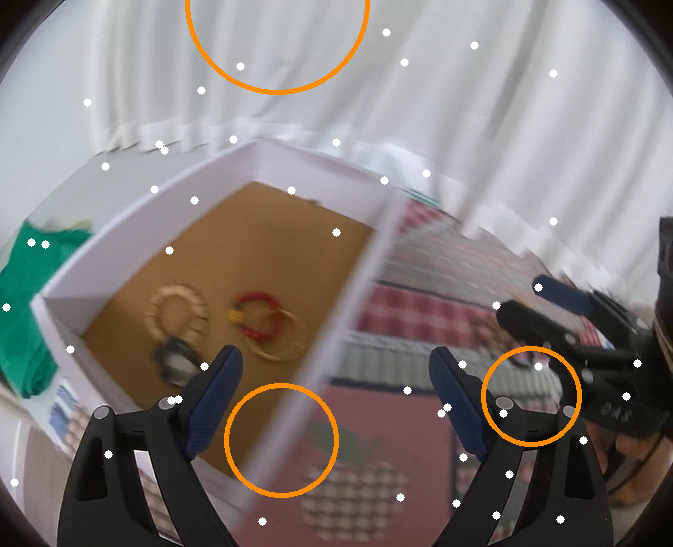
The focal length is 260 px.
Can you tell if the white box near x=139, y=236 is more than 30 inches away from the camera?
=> No.
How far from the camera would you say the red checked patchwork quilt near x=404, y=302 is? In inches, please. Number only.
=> 14.7
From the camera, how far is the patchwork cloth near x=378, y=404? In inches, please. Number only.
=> 10.5
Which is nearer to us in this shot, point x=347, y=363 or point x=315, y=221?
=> point x=347, y=363
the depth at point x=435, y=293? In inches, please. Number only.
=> 15.8
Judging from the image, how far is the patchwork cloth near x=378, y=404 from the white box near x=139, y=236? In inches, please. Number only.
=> 14.6
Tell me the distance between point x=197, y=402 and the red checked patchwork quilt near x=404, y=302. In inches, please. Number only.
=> 13.3
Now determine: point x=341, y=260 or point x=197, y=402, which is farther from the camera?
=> point x=341, y=260
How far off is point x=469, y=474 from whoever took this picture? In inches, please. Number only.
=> 8.5
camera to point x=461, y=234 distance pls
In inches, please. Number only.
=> 21.0
